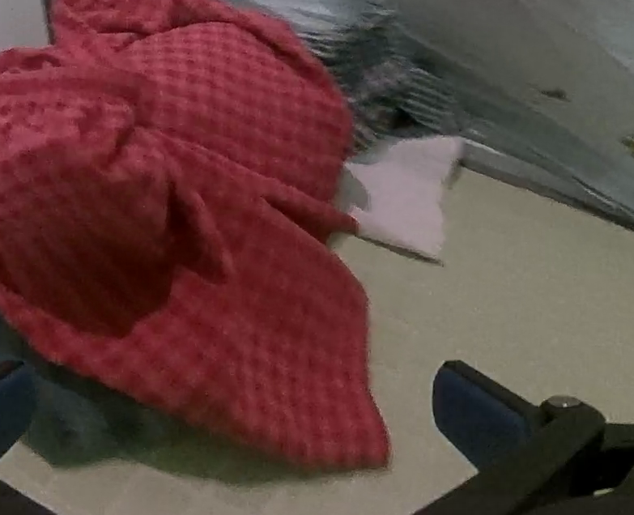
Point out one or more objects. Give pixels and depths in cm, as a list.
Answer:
- pale green mat [558, 322]: 46.6 cm
- crumpled red checked cloth [145, 193]: 33.5 cm

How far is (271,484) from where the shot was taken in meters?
0.337

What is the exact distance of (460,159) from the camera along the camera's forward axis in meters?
0.611

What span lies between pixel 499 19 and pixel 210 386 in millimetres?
422

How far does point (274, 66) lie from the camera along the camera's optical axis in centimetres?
45.0

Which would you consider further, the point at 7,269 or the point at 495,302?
the point at 495,302

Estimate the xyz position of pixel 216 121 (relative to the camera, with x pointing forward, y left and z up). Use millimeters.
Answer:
(403, 69, 94)

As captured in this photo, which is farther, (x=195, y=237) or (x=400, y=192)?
(x=400, y=192)

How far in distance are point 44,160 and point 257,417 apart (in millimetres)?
192

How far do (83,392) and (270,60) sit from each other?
11.14 inches

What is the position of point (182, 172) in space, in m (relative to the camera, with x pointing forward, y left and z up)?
(0.358, 0.082, 0.051)

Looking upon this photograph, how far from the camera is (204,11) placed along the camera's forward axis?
47.9cm

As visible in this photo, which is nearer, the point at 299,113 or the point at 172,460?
the point at 172,460

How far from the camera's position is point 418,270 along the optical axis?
1.616ft

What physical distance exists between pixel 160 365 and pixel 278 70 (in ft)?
0.811

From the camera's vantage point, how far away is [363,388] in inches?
15.43

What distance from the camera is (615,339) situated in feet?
1.509

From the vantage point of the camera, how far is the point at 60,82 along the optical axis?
1.156ft
